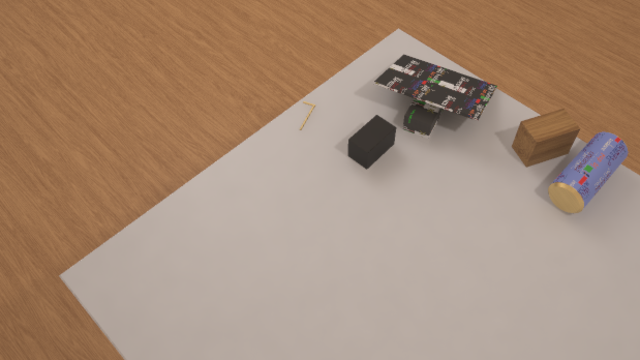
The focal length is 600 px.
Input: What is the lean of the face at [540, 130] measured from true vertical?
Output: 90 degrees
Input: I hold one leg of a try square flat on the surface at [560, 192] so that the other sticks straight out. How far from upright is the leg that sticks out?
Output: 89 degrees
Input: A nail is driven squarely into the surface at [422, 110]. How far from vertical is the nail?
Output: 0 degrees
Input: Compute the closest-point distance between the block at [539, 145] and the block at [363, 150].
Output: 179 mm
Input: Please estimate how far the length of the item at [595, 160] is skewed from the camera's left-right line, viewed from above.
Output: 45 degrees
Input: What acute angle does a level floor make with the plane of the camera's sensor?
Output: 35 degrees
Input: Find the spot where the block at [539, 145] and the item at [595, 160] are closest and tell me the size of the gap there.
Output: 15 mm
